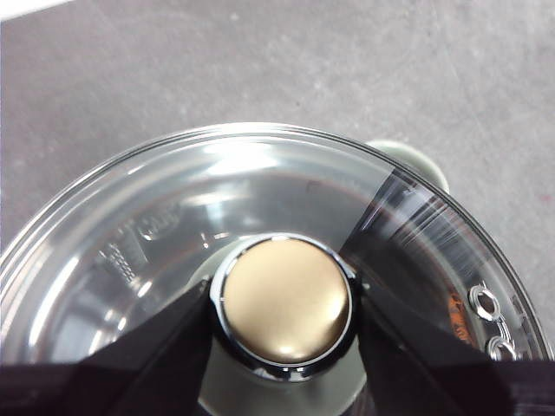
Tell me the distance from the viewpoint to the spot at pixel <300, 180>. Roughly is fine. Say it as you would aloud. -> Twenty centimetres.
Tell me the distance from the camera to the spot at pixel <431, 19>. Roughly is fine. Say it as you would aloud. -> Fifty-six centimetres.
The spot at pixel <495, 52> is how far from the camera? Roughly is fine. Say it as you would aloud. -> Fifty-three centimetres.
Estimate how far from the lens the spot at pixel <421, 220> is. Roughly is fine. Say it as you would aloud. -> Nineteen centimetres.
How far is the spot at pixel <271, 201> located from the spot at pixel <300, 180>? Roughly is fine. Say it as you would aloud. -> Two centimetres.
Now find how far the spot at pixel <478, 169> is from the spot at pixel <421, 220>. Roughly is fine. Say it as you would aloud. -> Twenty-eight centimetres.
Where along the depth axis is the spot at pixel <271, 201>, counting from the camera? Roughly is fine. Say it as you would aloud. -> Twenty centimetres.
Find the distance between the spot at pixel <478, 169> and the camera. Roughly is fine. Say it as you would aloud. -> Forty-two centimetres.
